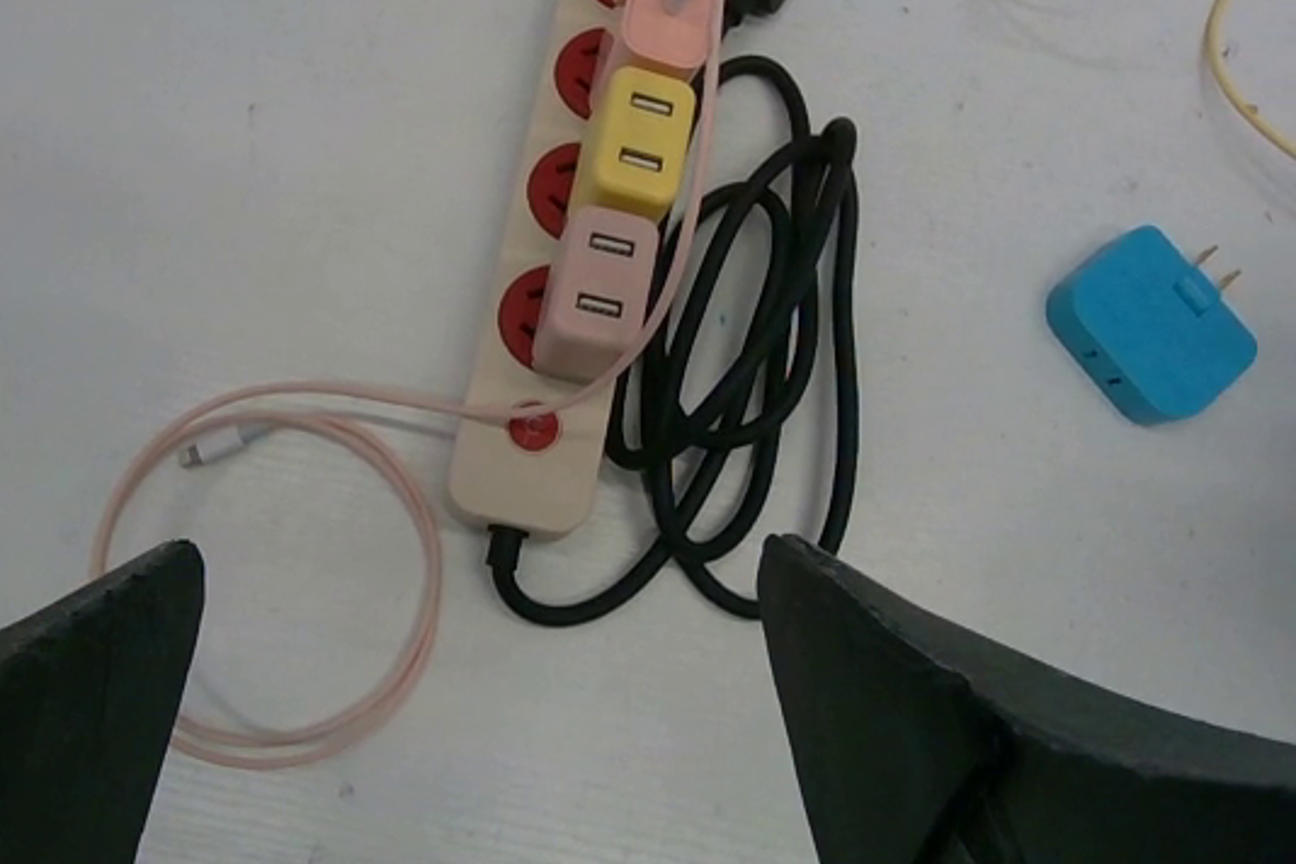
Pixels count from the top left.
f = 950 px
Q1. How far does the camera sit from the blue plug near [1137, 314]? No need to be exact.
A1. 34 cm.

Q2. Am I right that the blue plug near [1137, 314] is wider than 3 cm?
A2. Yes.

